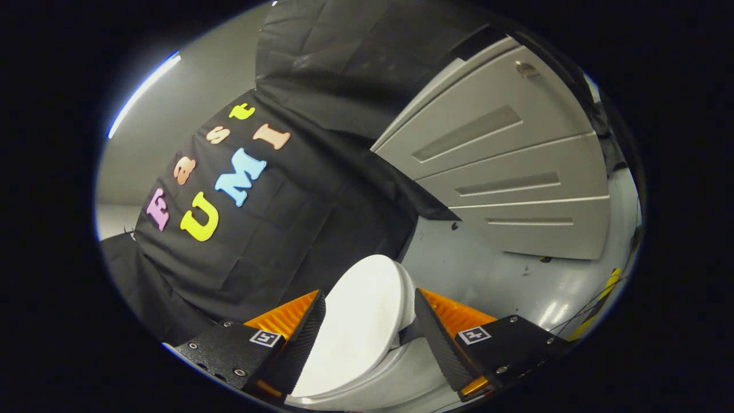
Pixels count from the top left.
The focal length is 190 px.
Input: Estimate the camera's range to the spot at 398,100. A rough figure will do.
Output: ~75 cm
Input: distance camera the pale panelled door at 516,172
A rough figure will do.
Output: ~20 cm
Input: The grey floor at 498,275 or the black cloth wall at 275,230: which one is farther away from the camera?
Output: the black cloth wall
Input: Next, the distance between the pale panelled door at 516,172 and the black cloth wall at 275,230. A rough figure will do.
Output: ~115 cm
